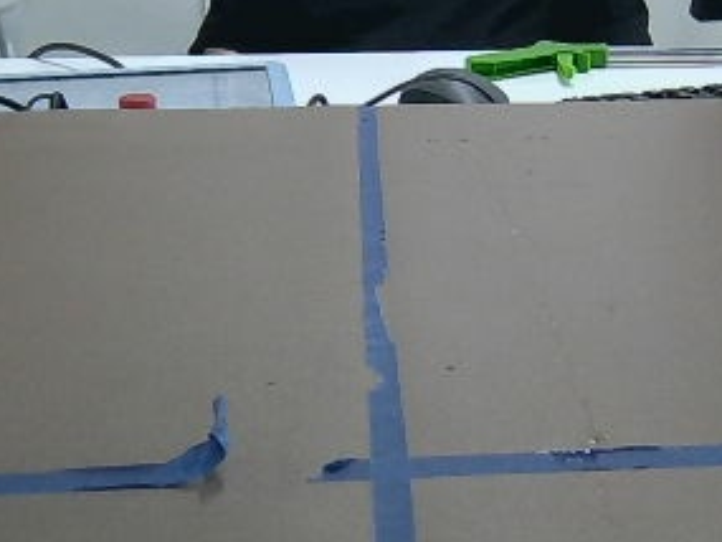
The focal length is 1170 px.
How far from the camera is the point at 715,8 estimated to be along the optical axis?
72.2 cm

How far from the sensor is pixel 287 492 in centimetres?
29.7

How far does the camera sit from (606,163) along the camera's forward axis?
1.865ft

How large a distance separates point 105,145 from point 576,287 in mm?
291

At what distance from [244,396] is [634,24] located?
4.344ft

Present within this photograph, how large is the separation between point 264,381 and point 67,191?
0.721 feet

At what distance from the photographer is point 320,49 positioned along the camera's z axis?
5.030 feet

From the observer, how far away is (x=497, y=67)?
47.94 inches

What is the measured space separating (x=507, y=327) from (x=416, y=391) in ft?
0.181

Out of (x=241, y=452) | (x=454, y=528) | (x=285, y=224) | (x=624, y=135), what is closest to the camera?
(x=454, y=528)

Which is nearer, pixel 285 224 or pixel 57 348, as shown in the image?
pixel 57 348

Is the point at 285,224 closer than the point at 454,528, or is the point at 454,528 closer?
the point at 454,528

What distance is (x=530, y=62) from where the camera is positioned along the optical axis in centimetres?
122.9

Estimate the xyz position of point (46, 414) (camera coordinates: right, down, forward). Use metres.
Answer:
(-0.090, 0.041, 0.340)

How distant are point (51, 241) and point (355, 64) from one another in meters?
0.841

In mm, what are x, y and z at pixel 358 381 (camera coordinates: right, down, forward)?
(-1, 34, 356)

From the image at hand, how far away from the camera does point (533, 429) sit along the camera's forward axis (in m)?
0.324

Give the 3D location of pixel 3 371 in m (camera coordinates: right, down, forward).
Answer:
(-0.110, 0.031, 0.368)

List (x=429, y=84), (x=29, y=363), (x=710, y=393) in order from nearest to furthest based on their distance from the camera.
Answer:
(x=710, y=393), (x=29, y=363), (x=429, y=84)

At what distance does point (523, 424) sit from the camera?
32.7 cm

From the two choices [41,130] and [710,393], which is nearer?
[710,393]

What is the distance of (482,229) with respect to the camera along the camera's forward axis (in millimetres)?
481

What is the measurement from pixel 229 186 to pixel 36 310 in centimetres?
15.1
